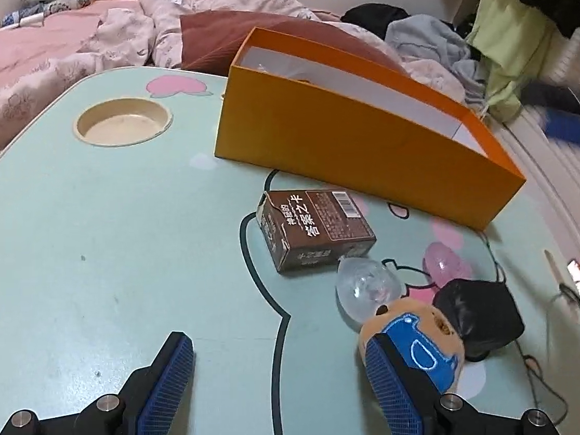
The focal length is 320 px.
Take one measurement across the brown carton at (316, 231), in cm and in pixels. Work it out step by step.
Real span ≈ 4.3 cm
Edge pixels: (306, 190), (326, 265)
Apparent span = √((326 - 306)² + (265 - 190)²) = 78 px
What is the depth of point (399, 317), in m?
0.127
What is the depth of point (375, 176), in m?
0.212
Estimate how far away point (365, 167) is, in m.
0.206
